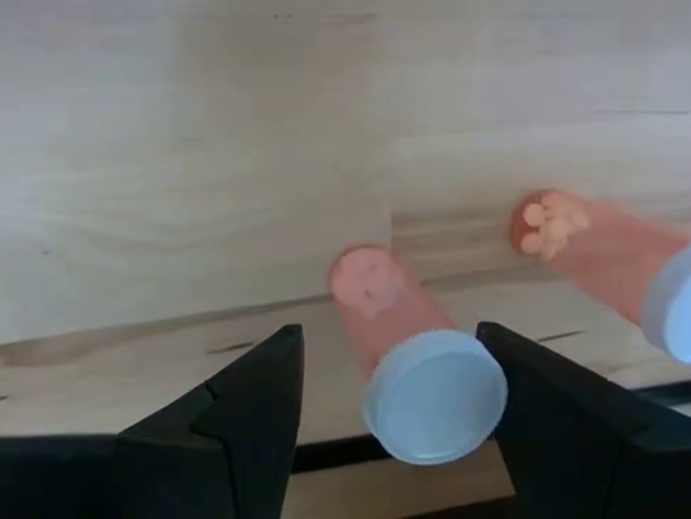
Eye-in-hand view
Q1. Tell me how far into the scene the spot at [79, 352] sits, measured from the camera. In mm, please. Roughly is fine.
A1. 125

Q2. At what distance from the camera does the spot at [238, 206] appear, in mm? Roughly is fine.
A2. 119

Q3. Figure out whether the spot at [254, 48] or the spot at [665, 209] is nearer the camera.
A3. spot at [254, 48]

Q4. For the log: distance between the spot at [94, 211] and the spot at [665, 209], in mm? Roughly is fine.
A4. 169

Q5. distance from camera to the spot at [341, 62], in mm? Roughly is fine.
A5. 112

